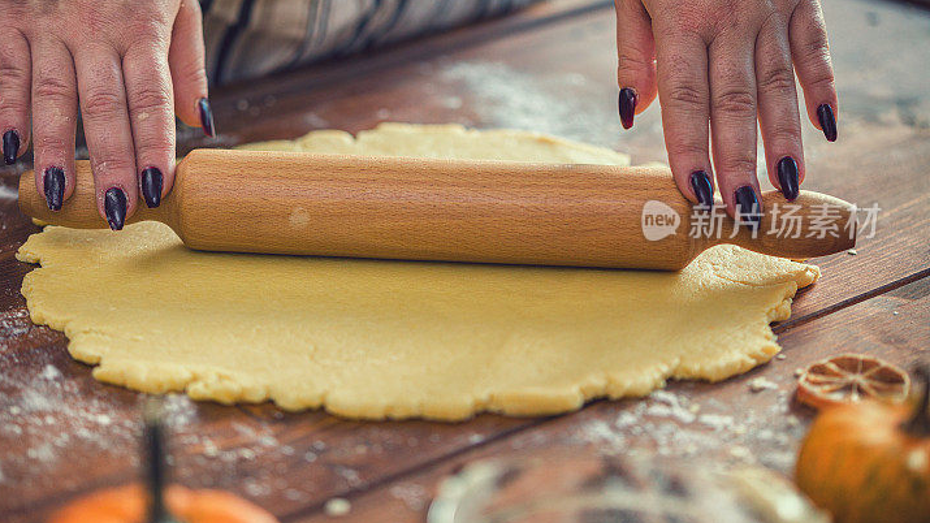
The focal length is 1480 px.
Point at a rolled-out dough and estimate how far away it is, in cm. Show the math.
Pixel: (401, 312)
Opposite edges: (30, 306), (784, 312)
Apparent span = sqrt((784 - 30)^2 + (312 - 306)^2) = 754 px
Physical span: about 34.6 cm
Distance from the camera = focal length * physical span / apparent span = 1480 * 34.6 / 754 = 67.9 cm
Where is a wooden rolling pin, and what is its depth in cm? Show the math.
Pixel: (442, 208)
Opposite edges: (20, 195), (846, 228)
Apparent span = sqrt((846 - 20)^2 + (228 - 195)^2) = 827 px
Physical span: about 39.5 cm
Distance from the camera = focal length * physical span / apparent span = 1480 * 39.5 / 827 = 70.7 cm
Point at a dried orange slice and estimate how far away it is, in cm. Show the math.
Pixel: (851, 381)
Opposite edges: (796, 384), (907, 379)
Apparent span = sqrt((907 - 796)^2 + (384 - 379)^2) = 111 px
Physical span: about 4.7 cm
Distance from the camera = focal length * physical span / apparent span = 1480 * 4.7 / 111 = 62.7 cm
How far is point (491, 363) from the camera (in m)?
0.649
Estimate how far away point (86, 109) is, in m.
0.718
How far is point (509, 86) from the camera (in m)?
0.961
